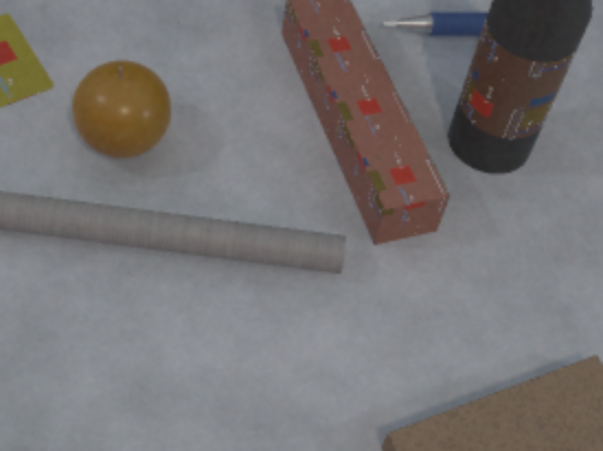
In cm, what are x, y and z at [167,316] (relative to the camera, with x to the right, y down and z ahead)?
(-8.3, 5.6, 65.2)

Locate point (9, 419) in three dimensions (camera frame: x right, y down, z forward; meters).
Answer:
(-0.168, 0.111, 0.604)

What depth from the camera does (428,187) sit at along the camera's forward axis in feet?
2.224

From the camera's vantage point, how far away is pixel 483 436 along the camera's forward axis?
1.990ft

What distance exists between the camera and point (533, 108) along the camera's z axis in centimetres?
68.8

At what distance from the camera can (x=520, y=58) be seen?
0.651 m

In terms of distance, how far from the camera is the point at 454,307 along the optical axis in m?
0.679

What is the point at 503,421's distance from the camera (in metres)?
0.613

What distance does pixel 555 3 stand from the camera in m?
0.619

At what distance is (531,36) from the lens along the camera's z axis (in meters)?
0.634

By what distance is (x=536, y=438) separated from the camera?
24.00 inches
